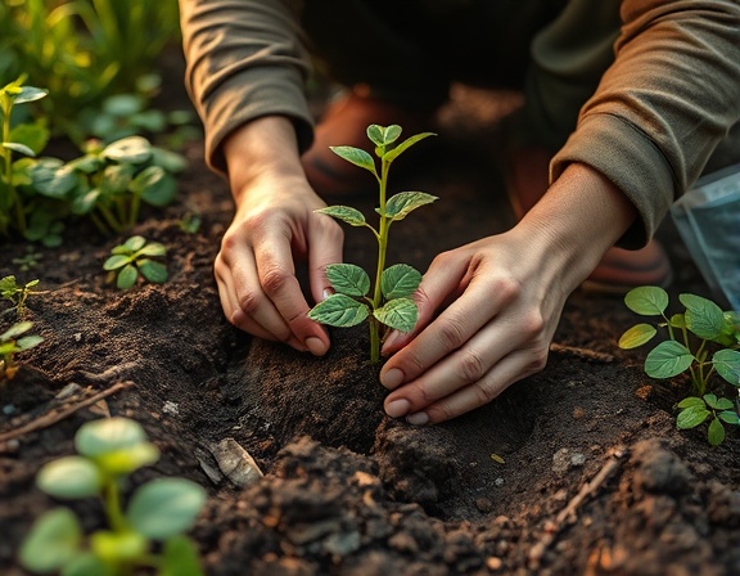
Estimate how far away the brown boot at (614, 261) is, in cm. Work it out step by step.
Edge pixels: (507, 151), (668, 286)
Physical size ~ 16.8 cm
Apparent size = sqrt((668 - 507)**2 + (286 - 151)**2) = 210 px
Focal length ~ 960 px
Depth = focal length * physical size / apparent size = 960 * 16.8 / 210 = 76.8 cm
